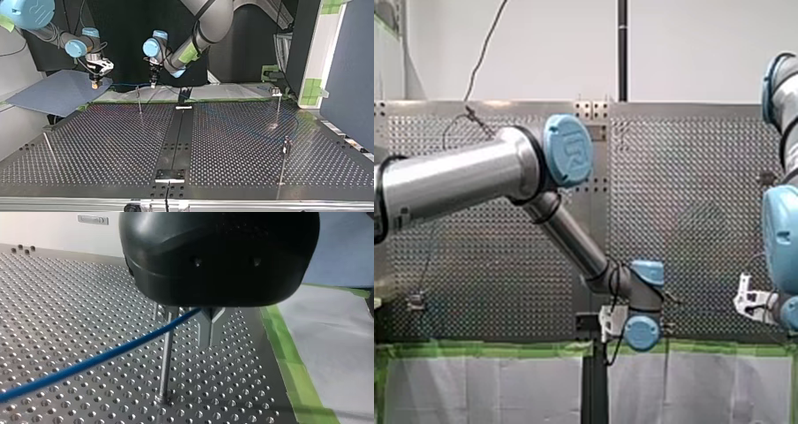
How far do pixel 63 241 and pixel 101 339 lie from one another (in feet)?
2.873

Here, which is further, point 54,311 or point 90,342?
point 54,311

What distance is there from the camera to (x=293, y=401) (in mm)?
327

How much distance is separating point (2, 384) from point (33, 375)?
0.103 ft

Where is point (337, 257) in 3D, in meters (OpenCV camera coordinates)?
(0.447, -0.209, 0.816)

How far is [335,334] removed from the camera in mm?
498

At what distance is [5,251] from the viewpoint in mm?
614

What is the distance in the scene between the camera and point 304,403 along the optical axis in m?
0.326

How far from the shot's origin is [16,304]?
43.4cm

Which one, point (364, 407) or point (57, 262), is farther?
point (57, 262)

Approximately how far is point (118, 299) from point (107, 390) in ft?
0.742

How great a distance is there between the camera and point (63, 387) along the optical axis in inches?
11.81

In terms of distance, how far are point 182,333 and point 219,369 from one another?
0.304 ft

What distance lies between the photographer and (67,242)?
3.561 ft

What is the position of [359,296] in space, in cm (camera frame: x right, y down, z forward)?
(43.2, -7.6, 68.5)

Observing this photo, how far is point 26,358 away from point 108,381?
0.108 meters

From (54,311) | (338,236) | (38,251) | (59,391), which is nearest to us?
(59,391)

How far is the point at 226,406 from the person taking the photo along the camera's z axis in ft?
1.004

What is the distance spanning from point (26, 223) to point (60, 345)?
922 mm

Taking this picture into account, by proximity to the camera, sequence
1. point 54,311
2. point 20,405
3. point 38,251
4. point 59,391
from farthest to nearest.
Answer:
point 38,251 > point 54,311 > point 59,391 > point 20,405

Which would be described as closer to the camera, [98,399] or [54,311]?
[98,399]

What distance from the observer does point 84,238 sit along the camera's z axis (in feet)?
3.539

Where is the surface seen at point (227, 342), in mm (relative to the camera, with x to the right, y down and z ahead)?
(59, 25, 418)
